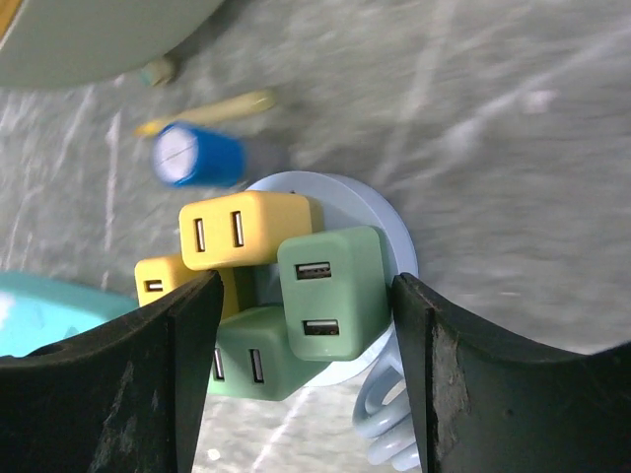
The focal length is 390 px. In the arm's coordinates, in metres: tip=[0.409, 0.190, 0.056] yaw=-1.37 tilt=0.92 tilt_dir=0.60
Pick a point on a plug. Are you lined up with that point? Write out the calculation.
Plug: at (331, 273)
Going straight down, the gripper lands at: (314, 277)
Offset right in the picture ≈ 0.020 m
Offset up in the picture ≈ 0.007 m
Picture right, in the arm's axes = (cos(yaw), sin(yaw)) = (cos(-1.37), sin(-1.37)) = (0.199, -0.980)
Picture up, in the arm's axes = (-sin(yaw), cos(yaw)) = (0.980, 0.199)
Move = offset right * picture right + offset up * picture up = 0.020 * (0.199, -0.980) + 0.007 * (0.980, 0.199) = (0.011, -0.018) m
Target = tip + move = (0.409, 0.190) + (0.011, -0.018) = (0.420, 0.172) m
Distance to move = sqrt(0.011^2 + (-0.018)^2) = 0.021 m
Lined up (within 0.02 m)? 0.021 >= 0.02, so no
